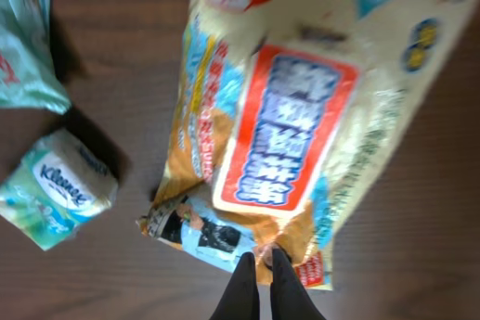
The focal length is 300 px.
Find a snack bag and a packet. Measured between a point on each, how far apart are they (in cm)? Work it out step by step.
Snack bag: at (9, 80), depth ≈ 14.8 cm
Packet: at (58, 190), depth ≈ 17.4 cm
Difference across the image ≈ 5.7 cm
Depth difference = 17.4 − 14.8 = 2.6 cm
Straight-line distance = √(difference across the image² + depth difference²) = √(5.7² + 2.6²) = 6.3 cm
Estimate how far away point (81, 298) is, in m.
0.27
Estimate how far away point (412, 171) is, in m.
0.19
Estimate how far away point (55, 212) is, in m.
0.18
